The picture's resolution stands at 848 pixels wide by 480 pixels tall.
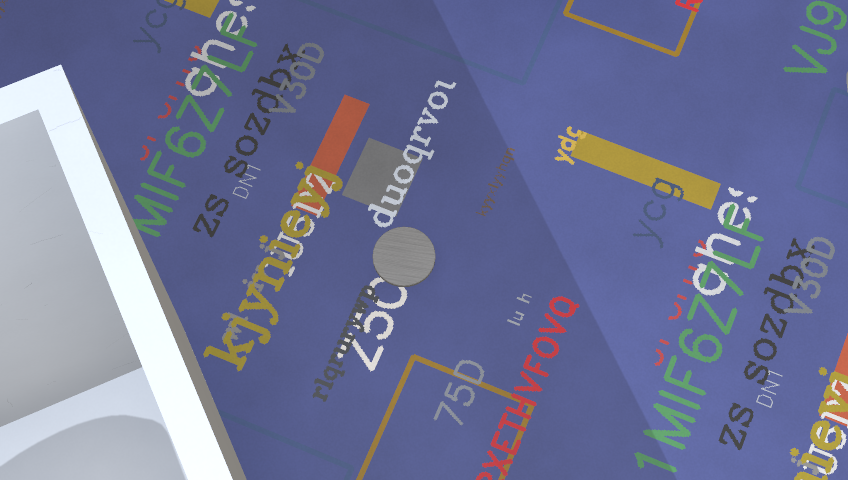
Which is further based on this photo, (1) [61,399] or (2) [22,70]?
(2) [22,70]

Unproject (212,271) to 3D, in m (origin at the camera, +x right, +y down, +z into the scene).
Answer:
(-0.080, 0.012, 0.633)

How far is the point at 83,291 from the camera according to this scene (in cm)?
53.0

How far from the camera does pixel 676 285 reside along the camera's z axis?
0.63 metres

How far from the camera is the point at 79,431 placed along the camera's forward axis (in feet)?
2.00

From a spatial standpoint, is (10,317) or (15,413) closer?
(10,317)

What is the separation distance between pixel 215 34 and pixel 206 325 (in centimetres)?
12.2

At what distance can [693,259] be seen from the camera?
634mm

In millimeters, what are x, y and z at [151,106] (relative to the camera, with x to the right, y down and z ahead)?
(-107, -53, 657)

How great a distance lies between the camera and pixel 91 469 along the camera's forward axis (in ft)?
1.98

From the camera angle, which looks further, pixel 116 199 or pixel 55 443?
pixel 55 443

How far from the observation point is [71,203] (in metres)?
0.47

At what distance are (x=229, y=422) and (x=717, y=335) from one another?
0.18 metres

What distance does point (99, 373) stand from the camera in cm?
60.3

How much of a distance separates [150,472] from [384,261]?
117mm

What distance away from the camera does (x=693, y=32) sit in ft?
2.19
